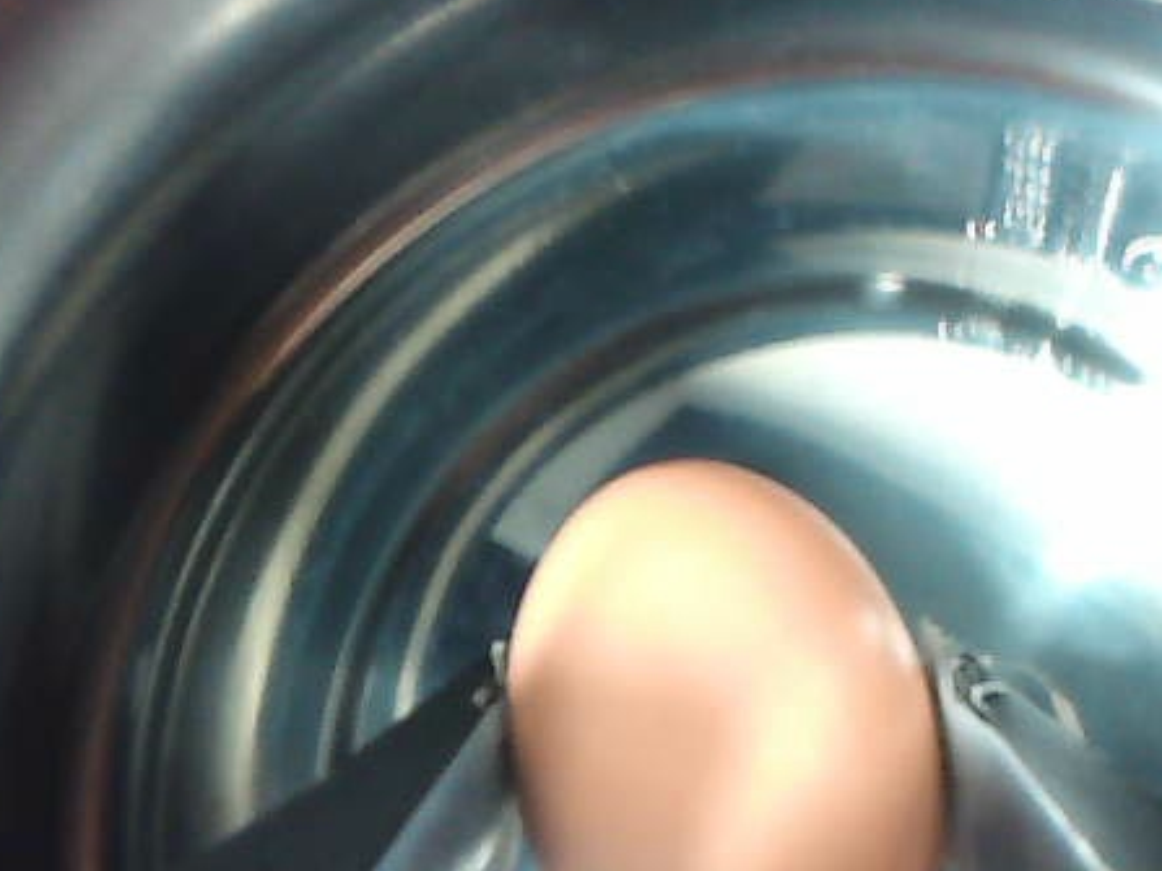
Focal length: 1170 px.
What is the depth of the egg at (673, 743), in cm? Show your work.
Physical span ≈ 4.8 cm
Endpoints: (513, 743), (942, 743)
Apparent span = 942 - 513 = 429 px
Distance from the camera = focal length · physical span / apparent span = 1170 · 4.8 / 429 = 13.1 cm
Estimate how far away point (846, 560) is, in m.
0.13
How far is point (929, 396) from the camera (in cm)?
17.4
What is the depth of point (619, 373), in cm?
17.3
